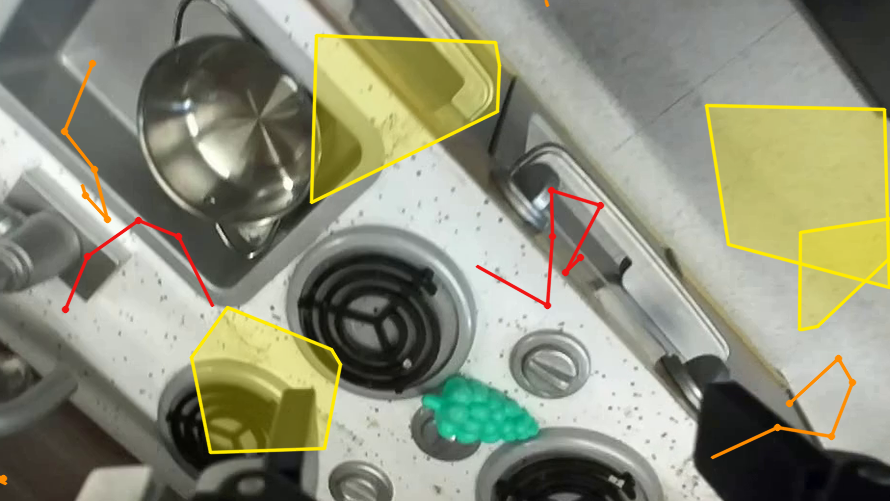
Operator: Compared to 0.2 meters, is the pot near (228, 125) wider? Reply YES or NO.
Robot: NO
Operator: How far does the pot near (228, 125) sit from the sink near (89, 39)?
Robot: 0.138 meters
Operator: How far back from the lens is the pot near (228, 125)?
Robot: That's 0.481 meters.
